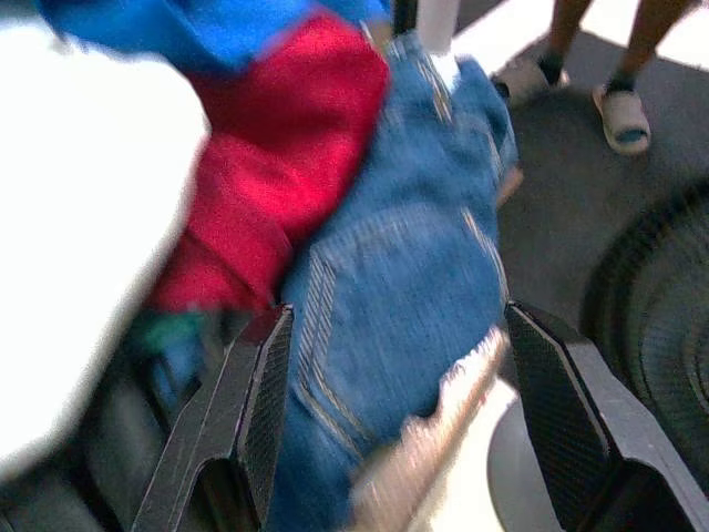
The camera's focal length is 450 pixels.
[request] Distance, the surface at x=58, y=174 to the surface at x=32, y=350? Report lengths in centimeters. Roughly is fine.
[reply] Around 5 cm.
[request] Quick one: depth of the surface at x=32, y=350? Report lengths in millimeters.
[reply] The surface at x=32, y=350 sits about 117 mm away.
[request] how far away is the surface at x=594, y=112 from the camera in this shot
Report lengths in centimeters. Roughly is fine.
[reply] The camera is 112 cm from the surface at x=594, y=112.
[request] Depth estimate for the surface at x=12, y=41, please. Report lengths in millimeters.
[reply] The surface at x=12, y=41 sits about 132 mm away.
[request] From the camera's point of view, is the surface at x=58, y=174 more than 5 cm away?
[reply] Yes
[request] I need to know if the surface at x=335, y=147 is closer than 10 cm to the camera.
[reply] No
